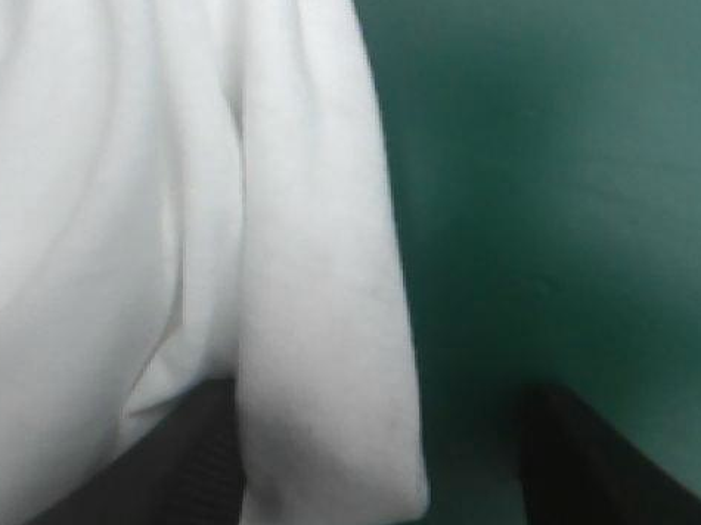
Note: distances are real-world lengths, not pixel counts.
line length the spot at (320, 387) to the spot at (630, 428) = 5 cm
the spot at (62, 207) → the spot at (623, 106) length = 8 cm
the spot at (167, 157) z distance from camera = 11 cm
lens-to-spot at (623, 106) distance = 10 cm
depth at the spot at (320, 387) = 11 cm
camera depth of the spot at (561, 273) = 11 cm
